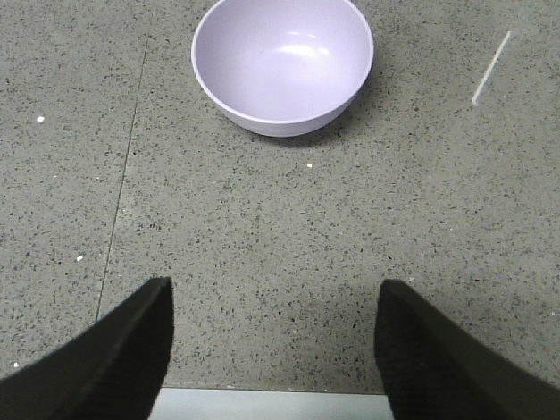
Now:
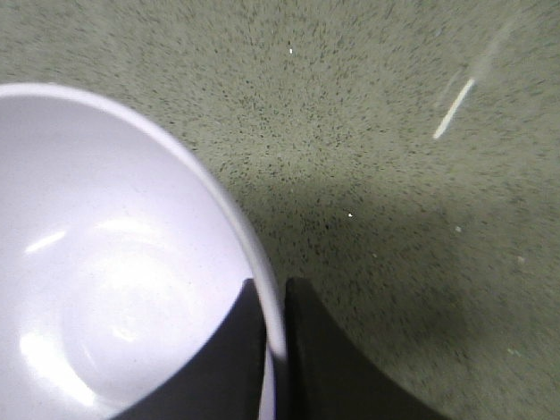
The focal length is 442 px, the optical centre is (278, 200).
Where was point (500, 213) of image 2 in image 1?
[543, 85]
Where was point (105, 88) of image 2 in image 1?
out of view
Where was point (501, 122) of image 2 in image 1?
[543, 18]
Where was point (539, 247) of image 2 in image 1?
out of view
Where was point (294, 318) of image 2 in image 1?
on the gripper
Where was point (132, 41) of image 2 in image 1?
out of view
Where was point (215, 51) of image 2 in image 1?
out of view
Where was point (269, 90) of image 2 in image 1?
out of view
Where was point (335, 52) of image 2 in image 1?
out of view
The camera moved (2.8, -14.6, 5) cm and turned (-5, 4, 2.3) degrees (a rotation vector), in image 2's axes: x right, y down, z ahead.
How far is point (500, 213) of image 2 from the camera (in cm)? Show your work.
In image 1: (543, 85)
Lens distortion: small
With the camera's turn undone = (543, 85) rotated by (5, -4, -2.3) degrees = (504, 38)
Disparity in y = 38 − 213 = -175 px
Pixels from centre = 38 − 200 = -162 px
Depth = (focal length × move down − pixels from centre × move ahead) / disparity = (442 × (-14.6) − (-162) × 5) / (-175) = (-6453.2 − (-810)) / (-175) = -5643.2 / (-175) = 32.2 cm
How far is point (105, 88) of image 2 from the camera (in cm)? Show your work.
In image 1: out of view, so can't triangulate
Estimated depth ≈ 35.4 cm
